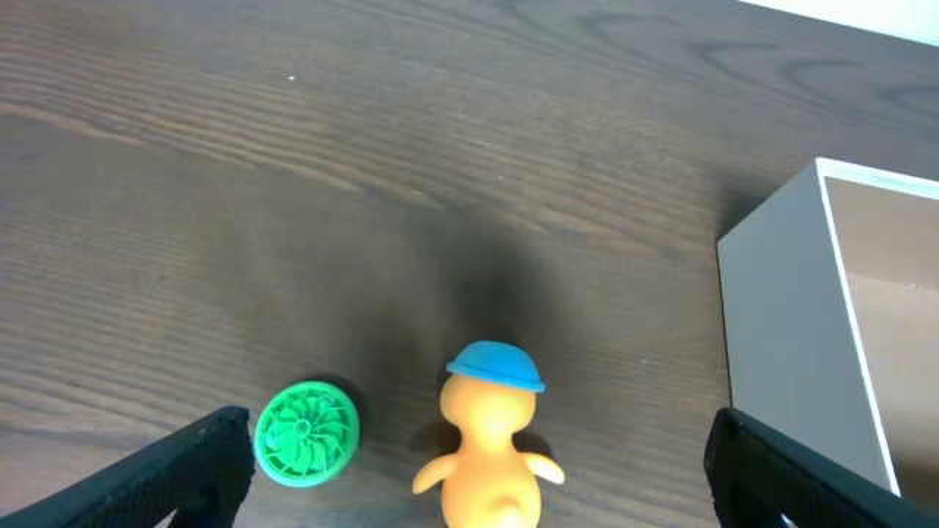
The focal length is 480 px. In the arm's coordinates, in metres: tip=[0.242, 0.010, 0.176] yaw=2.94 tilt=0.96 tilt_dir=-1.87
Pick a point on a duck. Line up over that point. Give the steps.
Duck: at (490, 497)
Spot straight below the gripper: (425, 484)
Error right in the image ≈ 0.030 m
Error up in the image ≈ -0.006 m
Image right, in the arm's axes = (cos(yaw), sin(yaw)) = (cos(2.94), sin(2.94)) = (-0.980, 0.200)
Image up, in the arm's axes = (-sin(yaw), cos(yaw)) = (-0.200, -0.980)
Move = error right · image right + error up · image up = 0.030 · (-0.980, 0.200) + (-0.006) · (-0.200, -0.980) = (-0.028, 0.012) m
Goal = tip + move = (0.242, 0.010) + (-0.028, 0.012) = (0.214, 0.022) m
Length of the move = √((-0.028)² + 0.012²) = 0.030 m
Lined up before the move (within 0.02 m)? 0.030 ≥ 0.02, so no
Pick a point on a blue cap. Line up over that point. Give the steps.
Blue cap: at (493, 361)
Spot straight below the gripper: (425, 484)
Error right in the image ≈ 0.032 m
Error up in the image ≈ 0.059 m
Image right, in the arm's axes = (cos(yaw), sin(yaw)) = (cos(2.94), sin(2.94)) = (-0.980, 0.200)
Image up, in the arm's axes = (-sin(yaw), cos(yaw)) = (-0.200, -0.980)
Move = error right · image right + error up · image up = 0.032 · (-0.980, 0.200) + 0.059 · (-0.200, -0.980) = (-0.043, -0.051) m
Goal = tip + move = (0.242, 0.010) + (-0.043, -0.051) = (0.199, -0.041) m
Length of the move = √((-0.043)² + (-0.051)²) = 0.067 m
Lined up before the move (within 0.02 m)? 0.067 ≥ 0.02, so no
